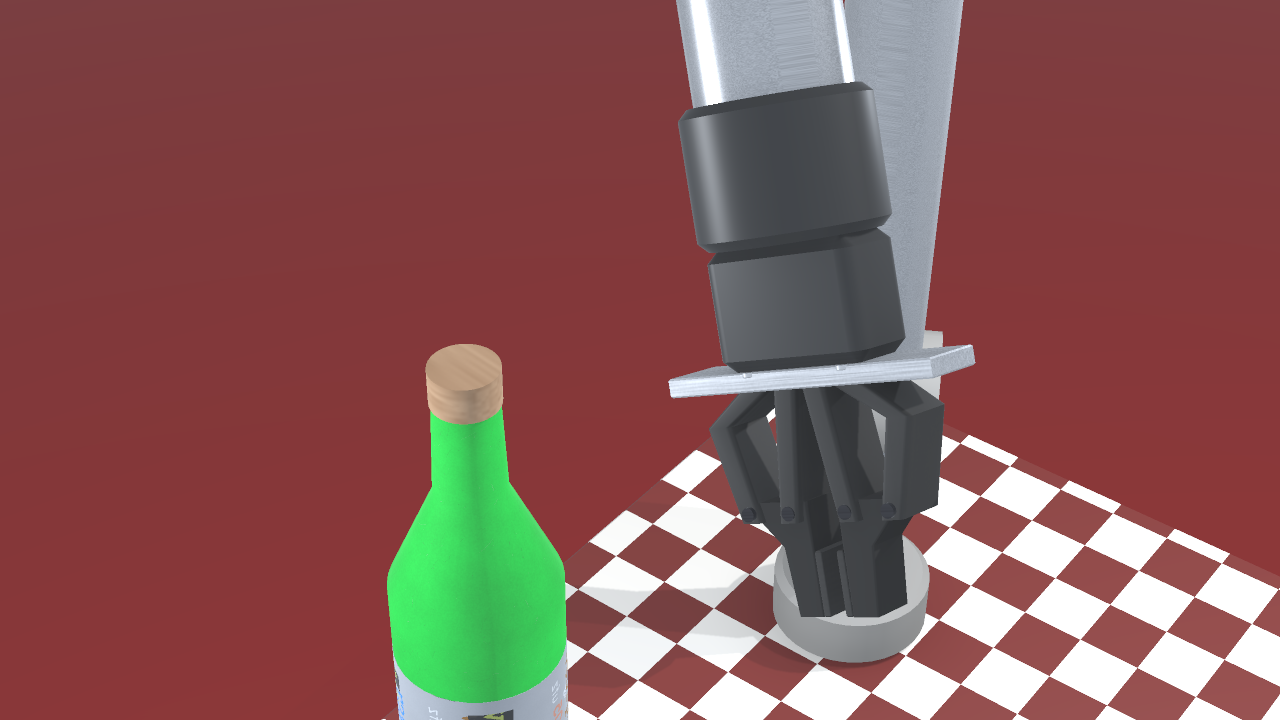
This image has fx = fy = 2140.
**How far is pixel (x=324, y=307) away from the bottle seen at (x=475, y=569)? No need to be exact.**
1.9 meters

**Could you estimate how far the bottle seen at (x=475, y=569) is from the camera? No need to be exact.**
0.9 meters

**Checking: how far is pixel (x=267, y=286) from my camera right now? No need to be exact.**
2.8 meters

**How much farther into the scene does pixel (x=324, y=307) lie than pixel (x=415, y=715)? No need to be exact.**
1.8 meters

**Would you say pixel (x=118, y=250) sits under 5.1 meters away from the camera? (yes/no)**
yes

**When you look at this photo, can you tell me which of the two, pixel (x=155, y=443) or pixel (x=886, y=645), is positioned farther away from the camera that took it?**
pixel (x=155, y=443)

